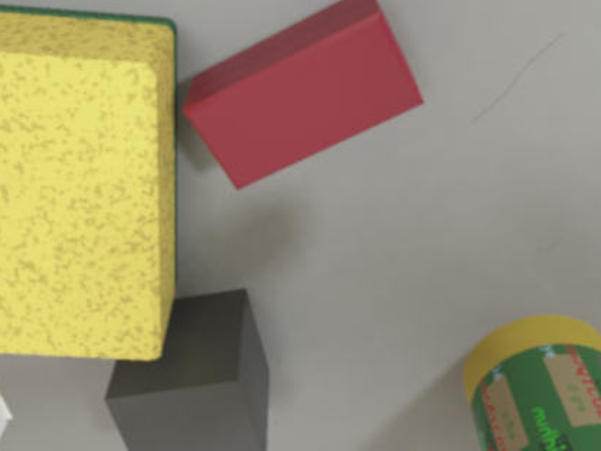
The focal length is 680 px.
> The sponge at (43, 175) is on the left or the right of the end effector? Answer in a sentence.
For alignment with the sponge at (43, 175), the direction of travel is left.
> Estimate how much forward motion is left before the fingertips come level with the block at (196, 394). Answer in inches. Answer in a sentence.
The forward distance from the fingertips along the gripper's pointing direction to the block at (196, 394) is 2.9 in.
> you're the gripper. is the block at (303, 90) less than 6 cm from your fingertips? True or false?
False.
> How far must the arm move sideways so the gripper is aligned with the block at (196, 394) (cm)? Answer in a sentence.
Laterally, the block at (196, 394) lies away from the gripper tips by 3.5 cm to the left.
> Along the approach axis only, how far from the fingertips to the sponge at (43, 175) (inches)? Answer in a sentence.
Projected onto the approach axis, the distance from the fingertips to the sponge at (43, 175) comes to 3.0 in.
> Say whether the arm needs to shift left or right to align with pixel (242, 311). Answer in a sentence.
With the gripper as reference, pixel (242, 311) sits to the left.
